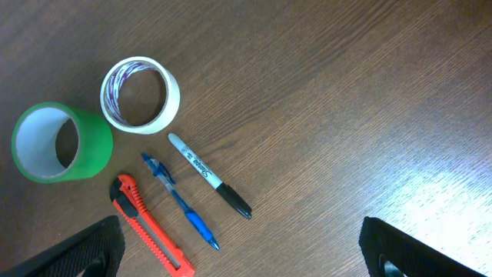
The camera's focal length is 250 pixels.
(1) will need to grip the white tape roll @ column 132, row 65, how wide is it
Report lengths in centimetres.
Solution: The white tape roll @ column 132, row 65 measures 9.4 cm across.
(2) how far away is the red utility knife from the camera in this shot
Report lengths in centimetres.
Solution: Relative to the camera, the red utility knife sits at a depth of 29.8 cm.
